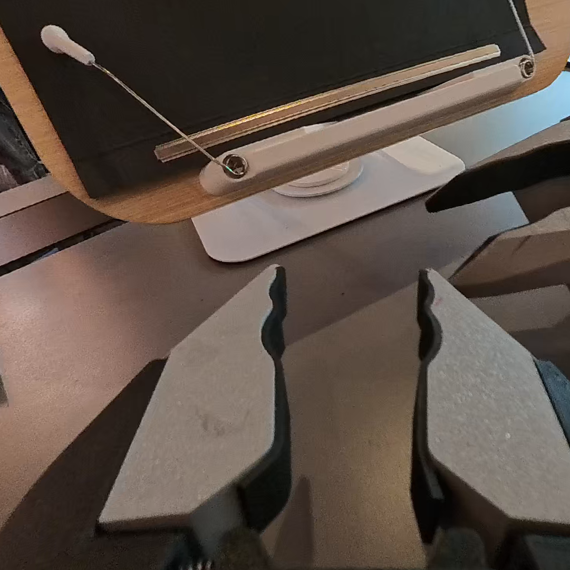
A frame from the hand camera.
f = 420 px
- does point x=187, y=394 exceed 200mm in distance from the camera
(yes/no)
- no
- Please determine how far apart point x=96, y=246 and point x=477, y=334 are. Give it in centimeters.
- ~34.9cm
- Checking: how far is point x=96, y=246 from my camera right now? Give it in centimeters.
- ~38.1cm
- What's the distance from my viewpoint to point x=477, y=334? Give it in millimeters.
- ~93mm
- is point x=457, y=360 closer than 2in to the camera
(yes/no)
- no
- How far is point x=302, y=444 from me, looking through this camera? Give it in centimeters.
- ~19.5cm
